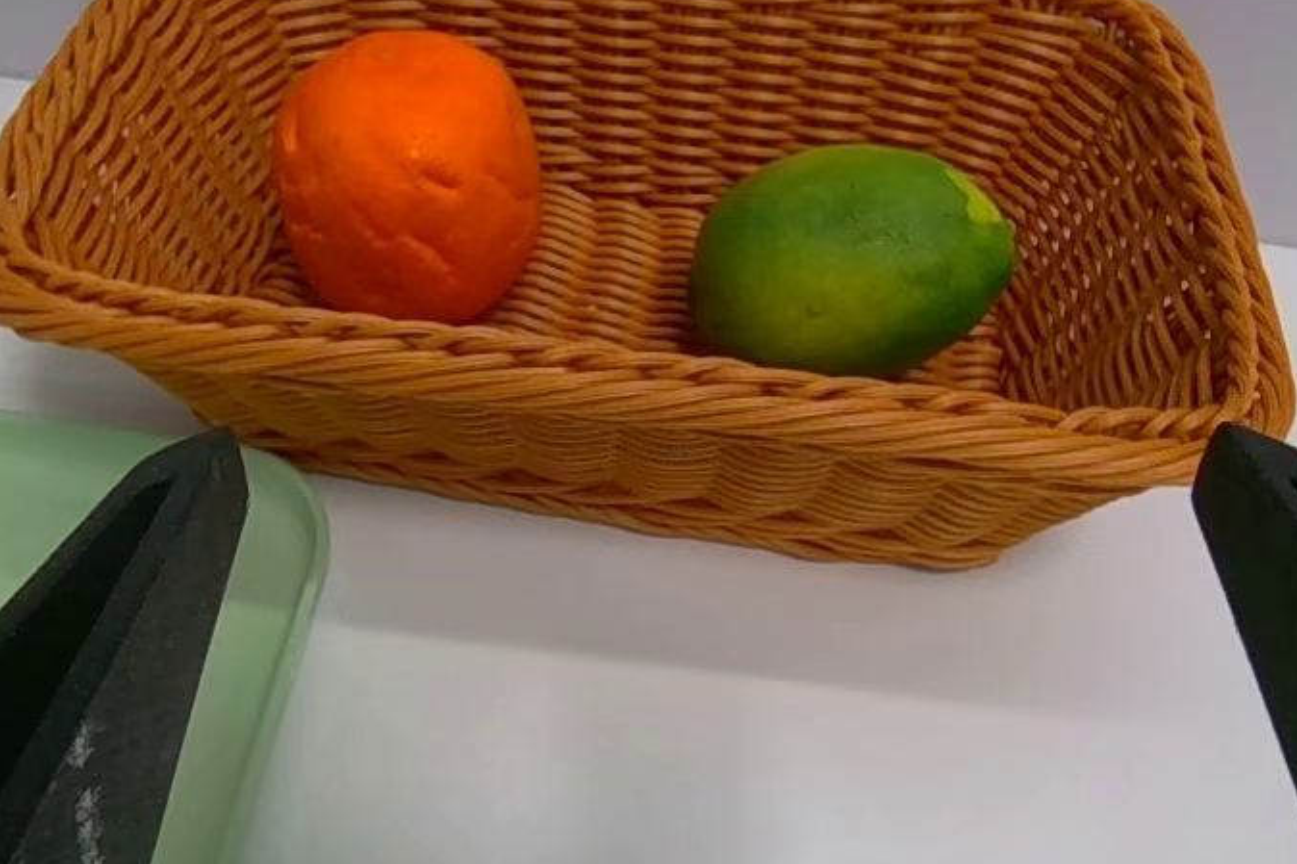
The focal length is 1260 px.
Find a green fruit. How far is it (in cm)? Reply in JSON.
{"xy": [859, 249], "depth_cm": 31.8}
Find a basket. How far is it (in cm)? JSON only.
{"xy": [705, 47], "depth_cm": 39.0}
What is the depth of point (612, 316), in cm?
38.8
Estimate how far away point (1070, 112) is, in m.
0.38
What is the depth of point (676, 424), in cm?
26.4
